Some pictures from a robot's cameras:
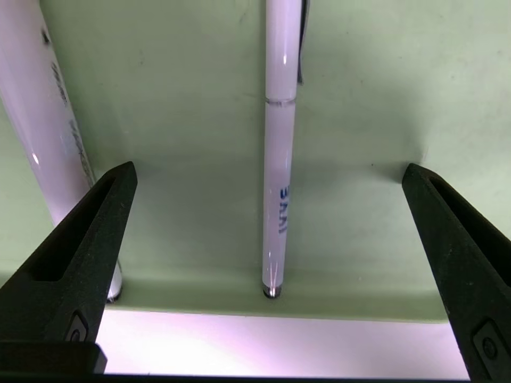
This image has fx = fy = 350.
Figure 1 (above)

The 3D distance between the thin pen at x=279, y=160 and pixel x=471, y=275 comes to 62mm.
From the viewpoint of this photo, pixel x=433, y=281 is 160mm away.
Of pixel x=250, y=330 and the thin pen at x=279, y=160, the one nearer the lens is the thin pen at x=279, y=160.
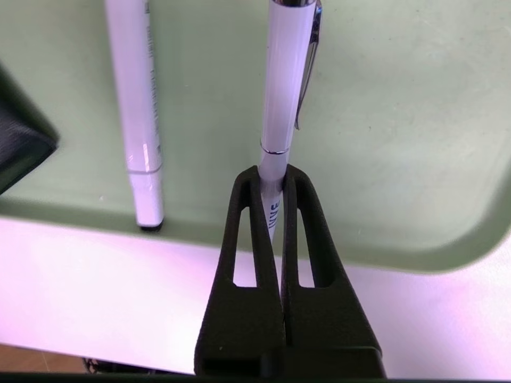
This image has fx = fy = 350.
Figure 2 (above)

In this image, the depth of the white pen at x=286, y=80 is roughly 89mm.
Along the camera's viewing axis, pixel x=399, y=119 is 160mm out.
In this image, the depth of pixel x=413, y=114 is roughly 158mm.
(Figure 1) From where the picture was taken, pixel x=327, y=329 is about 183mm away.
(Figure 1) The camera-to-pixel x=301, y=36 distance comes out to 97mm.
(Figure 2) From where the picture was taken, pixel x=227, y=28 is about 146mm away.
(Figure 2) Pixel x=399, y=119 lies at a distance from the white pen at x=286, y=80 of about 91mm.
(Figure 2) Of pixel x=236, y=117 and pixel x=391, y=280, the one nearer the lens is pixel x=236, y=117.
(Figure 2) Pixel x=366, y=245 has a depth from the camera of 194mm.
